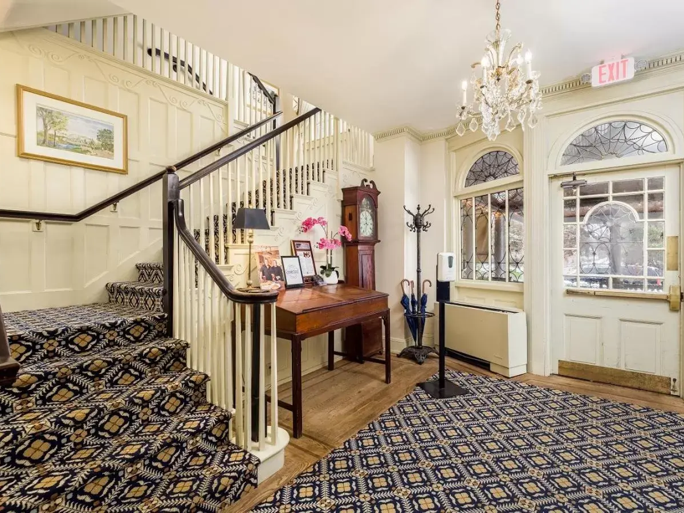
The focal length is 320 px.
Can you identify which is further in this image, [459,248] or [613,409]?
[459,248]

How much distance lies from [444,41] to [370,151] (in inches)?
82.3

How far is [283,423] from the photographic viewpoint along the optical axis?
8.26 feet

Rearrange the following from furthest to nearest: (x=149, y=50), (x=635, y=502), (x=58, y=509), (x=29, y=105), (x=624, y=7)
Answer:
(x=149, y=50), (x=29, y=105), (x=624, y=7), (x=635, y=502), (x=58, y=509)

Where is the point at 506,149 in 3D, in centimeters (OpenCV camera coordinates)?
(196, -128, 373)

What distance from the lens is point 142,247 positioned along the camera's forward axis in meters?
3.14

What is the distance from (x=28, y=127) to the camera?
8.34 ft

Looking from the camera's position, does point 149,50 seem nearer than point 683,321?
No

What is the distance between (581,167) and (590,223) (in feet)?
1.90

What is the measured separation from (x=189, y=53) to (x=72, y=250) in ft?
8.39

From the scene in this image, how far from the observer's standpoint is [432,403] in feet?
9.06

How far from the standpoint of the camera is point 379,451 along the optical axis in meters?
2.10

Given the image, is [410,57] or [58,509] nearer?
[58,509]

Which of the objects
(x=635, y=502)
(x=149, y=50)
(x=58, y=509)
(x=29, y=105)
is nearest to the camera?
(x=58, y=509)

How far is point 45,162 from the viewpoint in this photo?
265cm

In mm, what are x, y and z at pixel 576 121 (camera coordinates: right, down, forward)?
(2406, -1380, 3177)

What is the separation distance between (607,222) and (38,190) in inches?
200

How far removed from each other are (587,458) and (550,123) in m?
3.08

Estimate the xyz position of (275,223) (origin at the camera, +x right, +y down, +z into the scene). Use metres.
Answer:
(-0.67, -0.34, 3.26)

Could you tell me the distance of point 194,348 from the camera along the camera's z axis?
7.16 feet

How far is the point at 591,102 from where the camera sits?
3065 mm

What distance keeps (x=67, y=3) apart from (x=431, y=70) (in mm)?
2898

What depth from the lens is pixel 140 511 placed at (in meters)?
1.44
